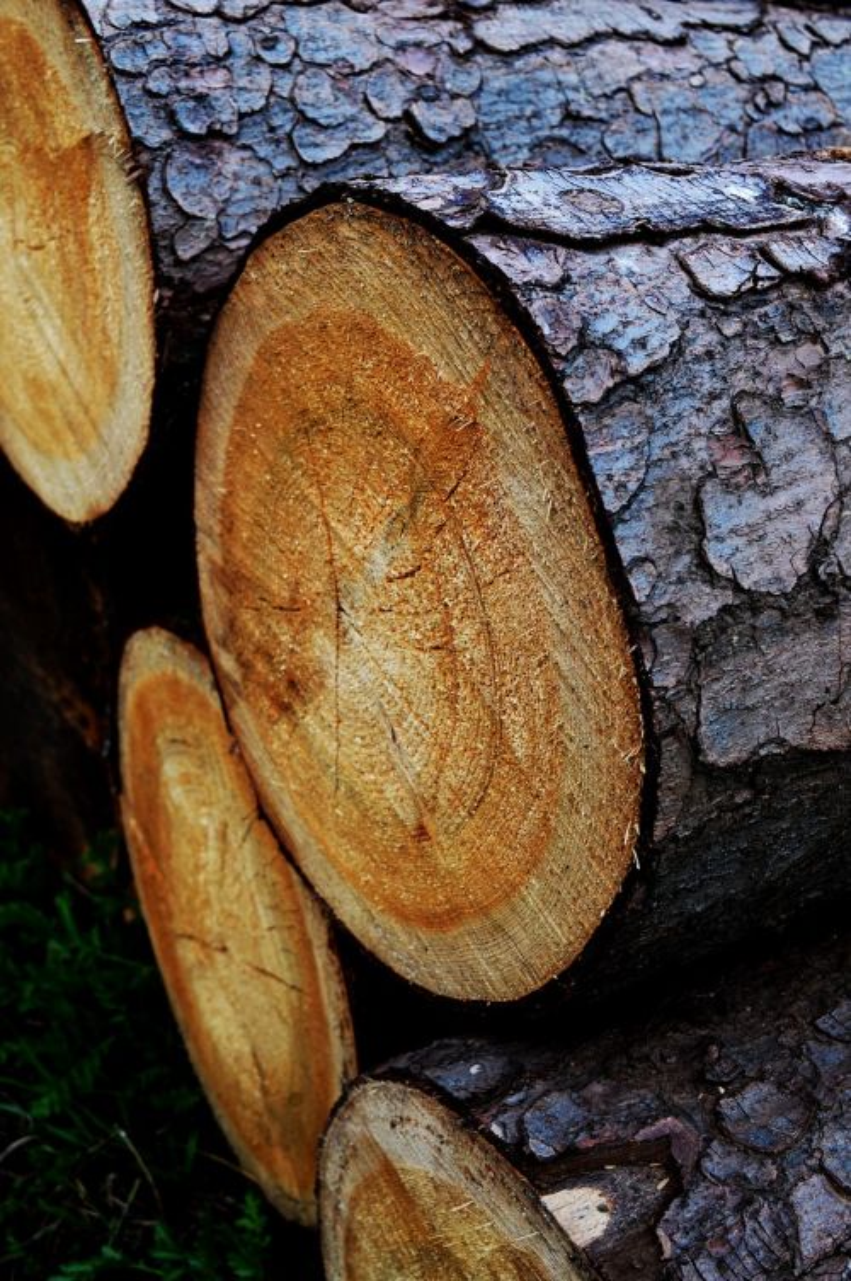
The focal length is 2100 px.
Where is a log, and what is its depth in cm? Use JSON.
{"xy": [228, 925], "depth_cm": 95.5}
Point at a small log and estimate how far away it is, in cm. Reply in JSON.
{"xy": [414, 608], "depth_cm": 74.1}
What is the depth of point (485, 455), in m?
0.693
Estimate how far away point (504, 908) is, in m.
0.736
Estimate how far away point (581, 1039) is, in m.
0.764
